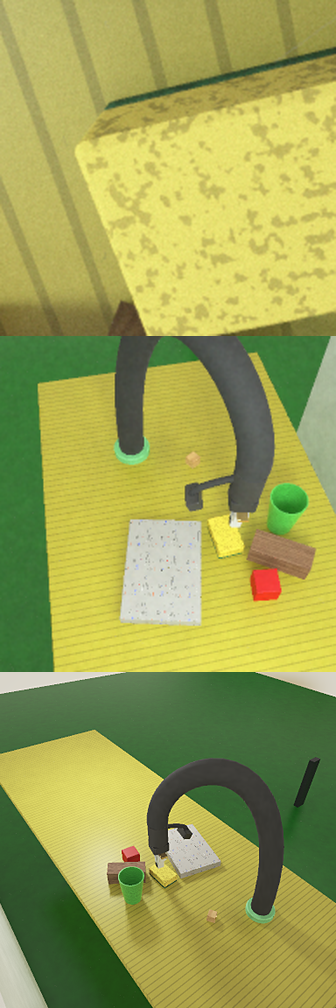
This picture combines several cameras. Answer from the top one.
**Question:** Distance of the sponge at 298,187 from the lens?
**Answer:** 14.5 cm

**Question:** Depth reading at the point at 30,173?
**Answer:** 19.0 cm

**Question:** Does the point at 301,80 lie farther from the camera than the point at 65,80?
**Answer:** No

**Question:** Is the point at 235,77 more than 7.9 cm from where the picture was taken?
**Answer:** Yes

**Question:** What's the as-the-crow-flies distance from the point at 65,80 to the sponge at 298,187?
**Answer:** 6.8 cm

